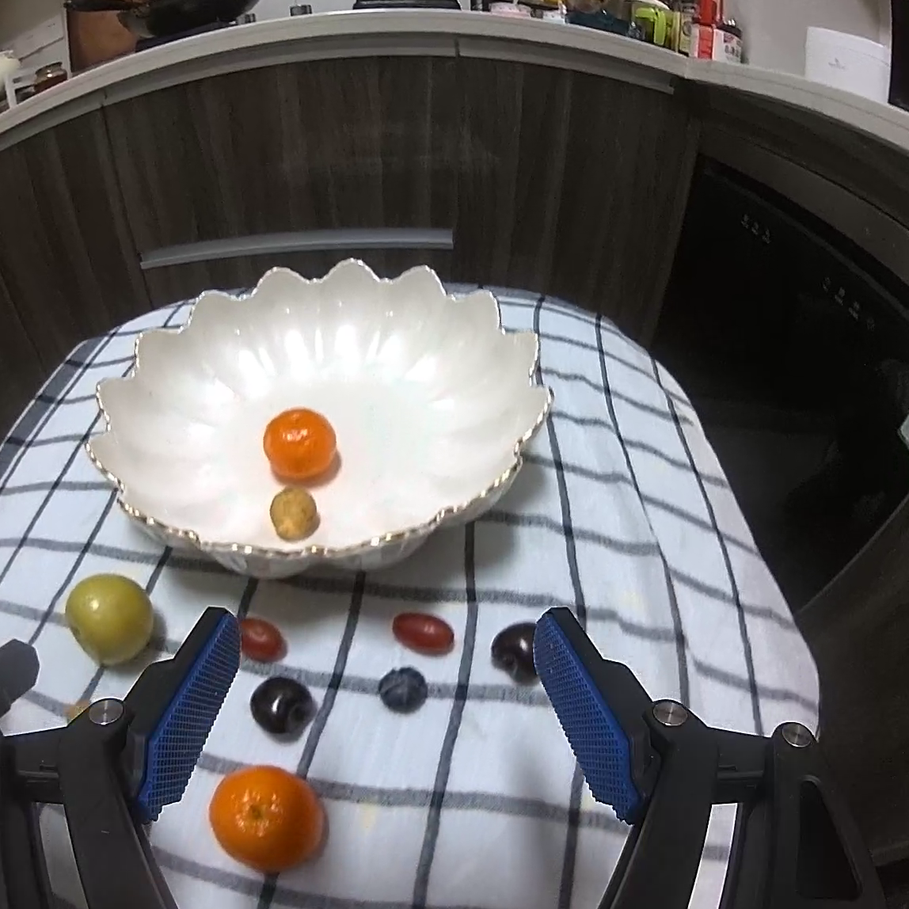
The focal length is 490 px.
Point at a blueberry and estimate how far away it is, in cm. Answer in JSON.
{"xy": [404, 689], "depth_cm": 20.3}
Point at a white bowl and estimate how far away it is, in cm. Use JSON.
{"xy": [430, 400], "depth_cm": 34.4}
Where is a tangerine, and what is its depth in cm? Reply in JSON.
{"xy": [263, 814], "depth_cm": 14.6}
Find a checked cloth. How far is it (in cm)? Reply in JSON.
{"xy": [469, 842], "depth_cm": 16.2}
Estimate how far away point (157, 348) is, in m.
0.32
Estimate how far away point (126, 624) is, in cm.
20.3
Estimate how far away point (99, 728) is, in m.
0.06
